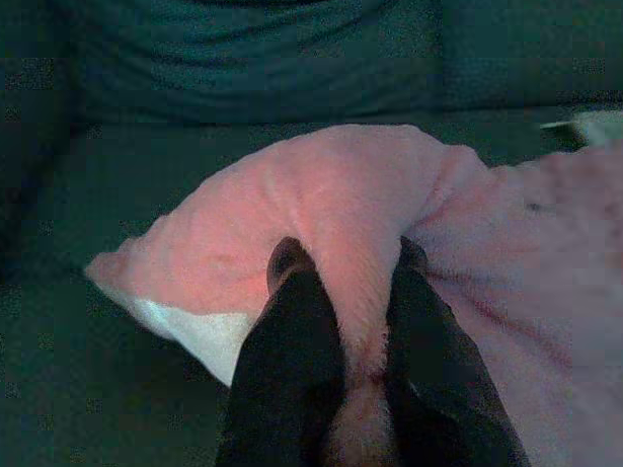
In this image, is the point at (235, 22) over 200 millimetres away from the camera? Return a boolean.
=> true
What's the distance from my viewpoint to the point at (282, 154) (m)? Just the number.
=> 0.111
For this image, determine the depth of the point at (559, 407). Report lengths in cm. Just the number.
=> 9.3
